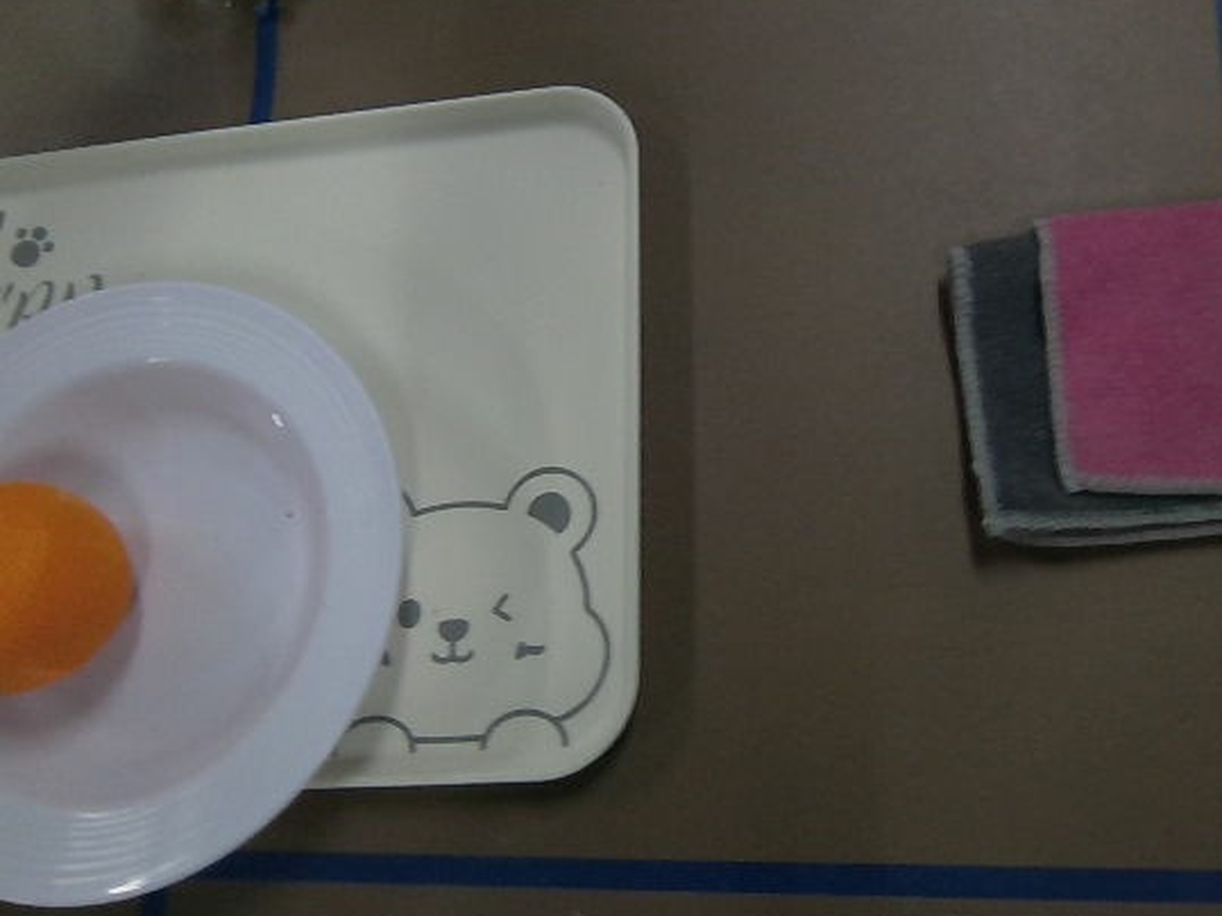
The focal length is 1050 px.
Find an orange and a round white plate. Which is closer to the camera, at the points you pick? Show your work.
Orange: at (69, 588), depth ≈ 36.5 cm
Round white plate: at (184, 406), depth ≈ 42.1 cm
Depths: 36.5 < 42.1
Closer to the camera: orange
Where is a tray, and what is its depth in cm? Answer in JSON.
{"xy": [456, 239], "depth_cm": 42.3}
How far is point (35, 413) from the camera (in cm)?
42.2
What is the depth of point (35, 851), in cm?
36.4
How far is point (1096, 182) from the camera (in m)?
0.39
